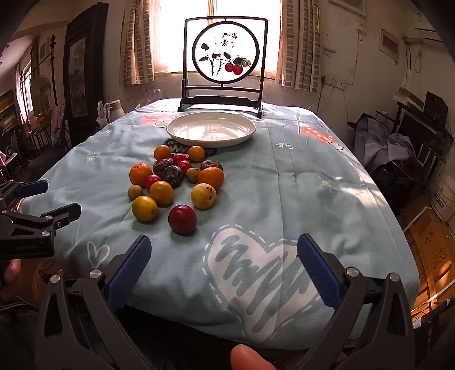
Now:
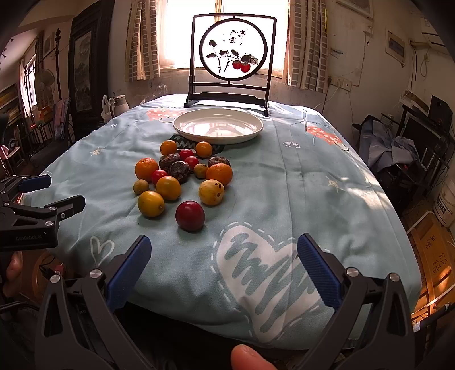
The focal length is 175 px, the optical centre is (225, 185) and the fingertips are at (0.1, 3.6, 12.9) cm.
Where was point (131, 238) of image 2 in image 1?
[127, 241]
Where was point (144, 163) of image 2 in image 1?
[138, 169]
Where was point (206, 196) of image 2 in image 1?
[198, 199]
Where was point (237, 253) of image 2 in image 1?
[227, 255]
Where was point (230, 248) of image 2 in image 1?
[221, 250]
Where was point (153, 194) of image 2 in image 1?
[147, 199]
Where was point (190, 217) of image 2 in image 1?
[183, 221]
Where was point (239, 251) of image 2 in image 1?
[230, 253]
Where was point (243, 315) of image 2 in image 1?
[235, 316]
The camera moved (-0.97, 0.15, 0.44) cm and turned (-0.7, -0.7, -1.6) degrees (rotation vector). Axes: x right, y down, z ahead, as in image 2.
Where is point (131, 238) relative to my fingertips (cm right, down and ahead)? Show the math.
Same point in image 1: (127, 241)
Lens distortion: too large to triangulate
Depth by eye ≈ 19.5 cm
Right of the camera ≈ -12.1 cm
Down from the camera ≈ 6.7 cm
From the fingertips = (right, down, depth) - fingertips = (-12.1, 6.7, 19.5) - (0.1, 3.6, 12.9) = (-12.2, 3.1, 6.6) cm
Between the fingers? no
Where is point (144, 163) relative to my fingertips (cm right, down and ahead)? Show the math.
Same point in image 1: (138, 169)
Lens distortion: small
With the camera's turn undone = (138, 169) rotated by (0.7, 0.7, 1.6) degrees = (141, 165)
Shift in x = 141 - 144 = -3 px, too small to triangulate
Depth by eye ≈ 28.8 cm
Right of the camera ≈ -14.5 cm
Down from the camera ≈ -4.0 cm
From the fingertips = (right, down, depth) - fingertips = (-14.5, -4.0, 28.8) - (0.1, 3.6, 12.9) = (-14.6, -7.6, 15.9) cm
Between the fingers? no
